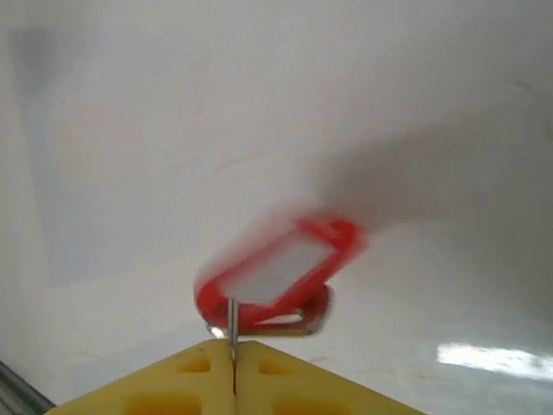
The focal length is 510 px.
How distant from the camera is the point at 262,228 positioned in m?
0.15

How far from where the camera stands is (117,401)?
2.71 inches

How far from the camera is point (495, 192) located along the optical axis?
0.325 feet

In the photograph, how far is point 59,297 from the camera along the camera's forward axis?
1.064 ft

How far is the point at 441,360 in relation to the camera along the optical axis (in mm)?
115

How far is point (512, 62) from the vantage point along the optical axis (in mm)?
92

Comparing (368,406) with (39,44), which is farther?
(39,44)

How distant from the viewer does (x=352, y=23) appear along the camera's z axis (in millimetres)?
115

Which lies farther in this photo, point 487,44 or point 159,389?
point 487,44

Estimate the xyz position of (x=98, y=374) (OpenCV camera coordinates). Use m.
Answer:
(-0.104, 0.098, 0.291)

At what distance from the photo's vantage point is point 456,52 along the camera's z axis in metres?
0.10

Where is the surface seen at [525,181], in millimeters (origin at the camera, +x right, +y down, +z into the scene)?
(44, -5, 95)

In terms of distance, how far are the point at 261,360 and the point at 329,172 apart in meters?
0.06

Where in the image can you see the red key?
[272,273]

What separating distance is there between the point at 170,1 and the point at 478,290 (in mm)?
132

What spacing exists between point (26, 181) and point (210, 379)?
31.6 centimetres

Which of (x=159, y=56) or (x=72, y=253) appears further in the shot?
(x=72, y=253)
